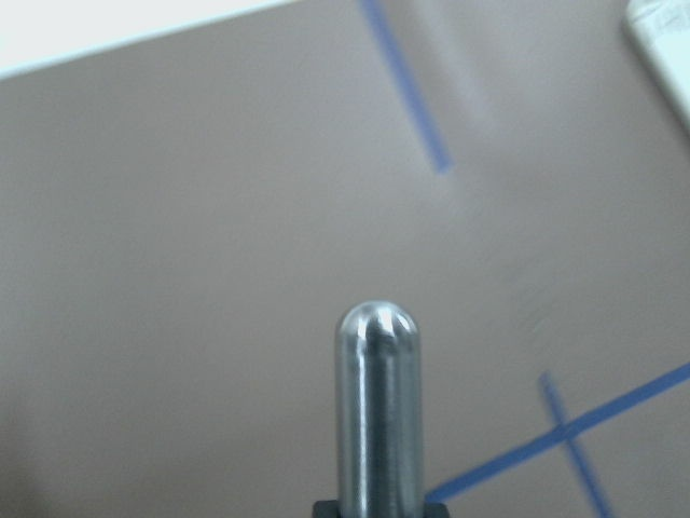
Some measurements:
1. Estimate the real-world distance between the spot at pixel (94, 311) and the spot at pixel (275, 339).
approx. 11.3 centimetres
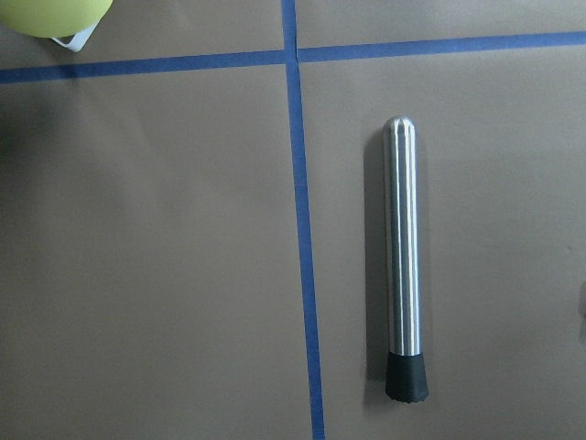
2. Estimate the real-world distance between the spot at pixel (46, 161) and the spot at pixel (18, 89).
approx. 5.4 centimetres
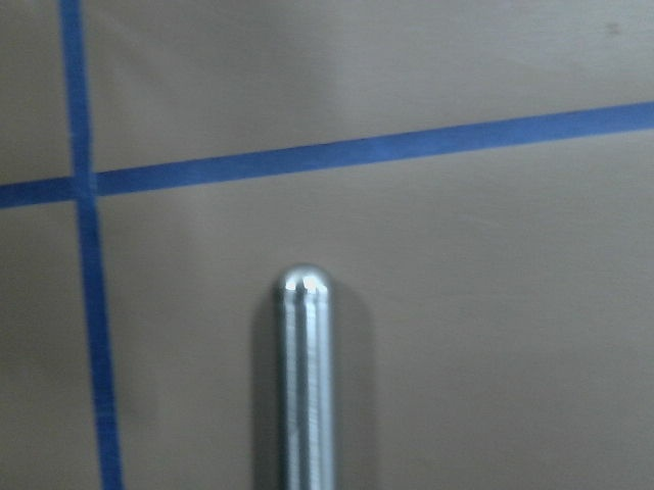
3. Estimate the real-world distance between the spot at pixel (75, 277) and the spot at pixel (71, 168).
approx. 4.6 centimetres
